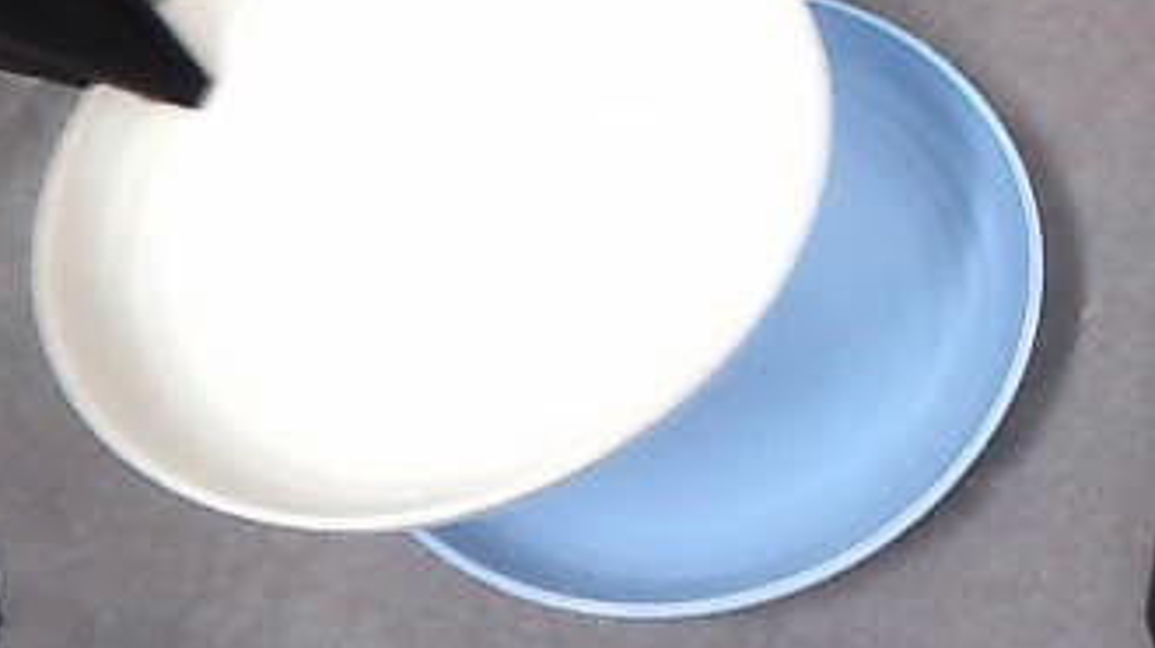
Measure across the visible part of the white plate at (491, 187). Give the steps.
Physical size ≈ 19.3 cm
Edge pixels: (61, 377), (803, 5)
Size in the image = √((803 − 61)² + (377 − 5)²) = 830 px
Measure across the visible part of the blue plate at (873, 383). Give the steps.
Physical size ≈ 17.2 cm
Edge pixels: (609, 615), (983, 103)
Size in the image = √((983 − 609)² + (615 − 103)²) = 634 px
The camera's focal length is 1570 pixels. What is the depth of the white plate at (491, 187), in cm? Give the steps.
Distance = focal length × physical size ÷ size in the image = 1570 × 19.3 ÷ 830 = 36.5 cm
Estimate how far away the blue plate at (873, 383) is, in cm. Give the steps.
Distance = focal length × physical size ÷ size in the image = 1570 × 17.2 ÷ 634 = 42.6 cm
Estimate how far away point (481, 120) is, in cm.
40.1
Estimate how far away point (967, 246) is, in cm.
43.1
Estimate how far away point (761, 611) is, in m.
0.399
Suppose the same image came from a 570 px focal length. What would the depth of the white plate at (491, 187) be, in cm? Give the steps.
Distance = focal length × physical size ÷ size in the image = 570 × 19.3 ÷ 830 = 13.3 cm
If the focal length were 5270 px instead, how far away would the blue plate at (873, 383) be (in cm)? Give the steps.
Distance = focal length × physical size ÷ size in the image = 5270 × 17.2 ÷ 634 = 143.0 cm
